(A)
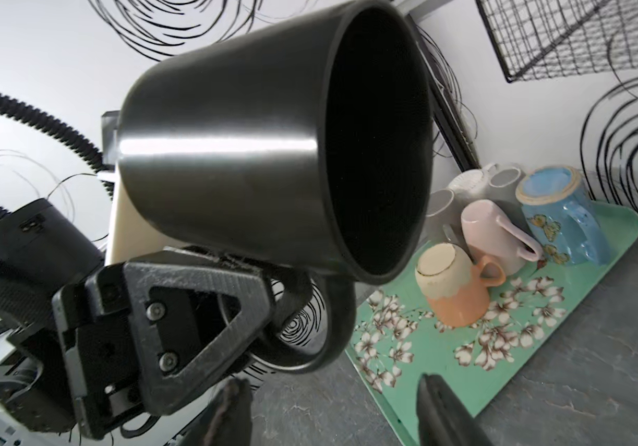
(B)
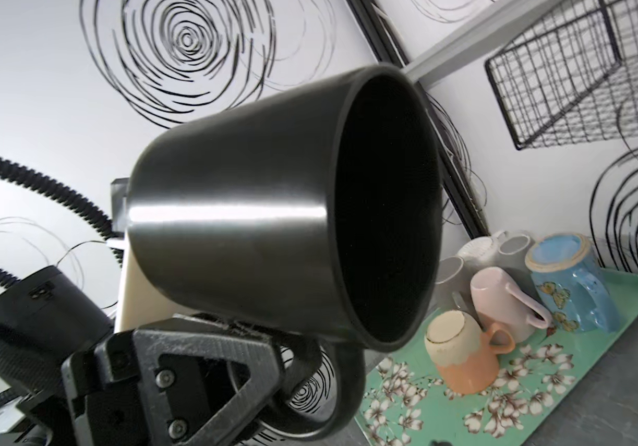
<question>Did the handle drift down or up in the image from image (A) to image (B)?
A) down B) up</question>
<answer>A)</answer>
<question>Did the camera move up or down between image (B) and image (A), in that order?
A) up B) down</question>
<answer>B)</answer>
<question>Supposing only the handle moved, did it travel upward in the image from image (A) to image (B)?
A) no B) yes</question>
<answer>A)</answer>
